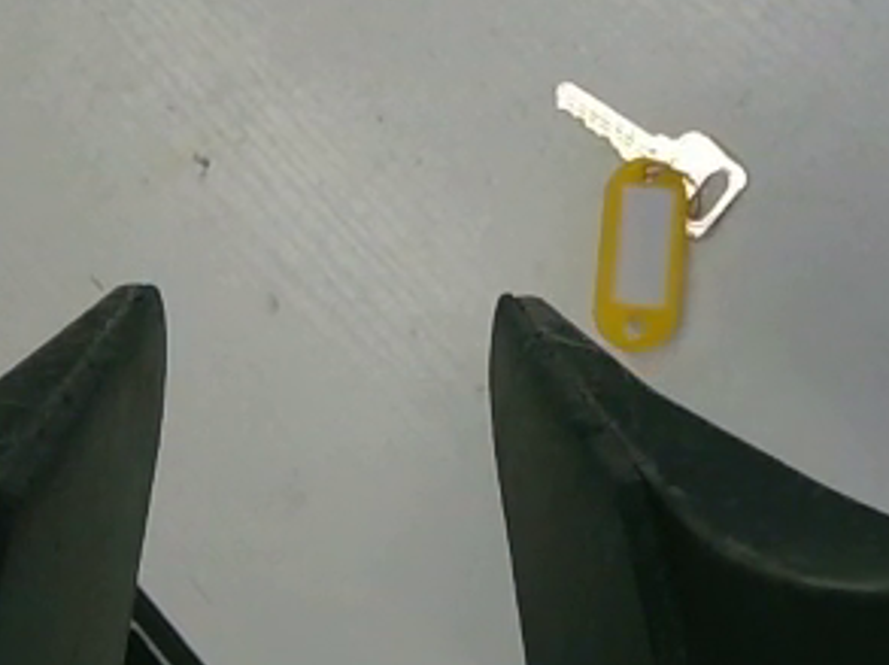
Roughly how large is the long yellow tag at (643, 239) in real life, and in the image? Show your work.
Actual size ≈ 4.7 cm
Edges: (634, 351), (650, 163)
Size in pixels = √((650 − 634)² + (351 − 163)²) = 189 px
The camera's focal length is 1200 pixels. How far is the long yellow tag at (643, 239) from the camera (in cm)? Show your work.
Distance from the camera = focal length × actual size / size in pixels = 1200 × 4.7 / 189 = 29.8 cm
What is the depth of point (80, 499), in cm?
10.3
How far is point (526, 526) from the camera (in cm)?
12.3
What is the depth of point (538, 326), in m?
0.130
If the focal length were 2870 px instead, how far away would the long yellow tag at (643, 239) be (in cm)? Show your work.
Distance from the camera = focal length × actual size / size in pixels = 2870 × 4.7 / 189 = 71.4 cm
